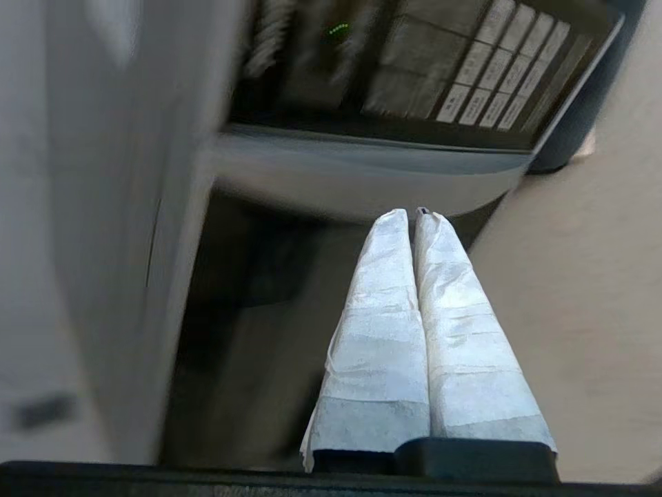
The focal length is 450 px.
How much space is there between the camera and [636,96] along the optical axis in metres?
0.295

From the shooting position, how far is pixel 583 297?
0.342 metres

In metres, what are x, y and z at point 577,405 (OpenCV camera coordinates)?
(0.208, 0.133, 0.356)

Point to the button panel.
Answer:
(495, 76)

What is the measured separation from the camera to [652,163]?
0.960ft

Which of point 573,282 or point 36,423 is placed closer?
point 573,282

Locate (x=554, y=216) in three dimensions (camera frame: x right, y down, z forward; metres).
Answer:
(0.184, -0.026, 0.349)

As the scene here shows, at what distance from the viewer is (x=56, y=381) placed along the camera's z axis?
0.769 meters

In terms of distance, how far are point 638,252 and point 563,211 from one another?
0.204 feet

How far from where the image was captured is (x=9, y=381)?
0.716 m

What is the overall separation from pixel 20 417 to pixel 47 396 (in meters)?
0.051

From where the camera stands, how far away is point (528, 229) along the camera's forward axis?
1.211 feet

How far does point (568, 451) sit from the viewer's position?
14.39 inches

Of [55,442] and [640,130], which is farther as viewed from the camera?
[55,442]

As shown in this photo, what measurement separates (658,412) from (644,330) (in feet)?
0.203

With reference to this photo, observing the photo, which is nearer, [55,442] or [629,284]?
[629,284]

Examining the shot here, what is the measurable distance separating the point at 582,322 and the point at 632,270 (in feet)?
0.196

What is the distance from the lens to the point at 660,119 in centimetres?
28.5
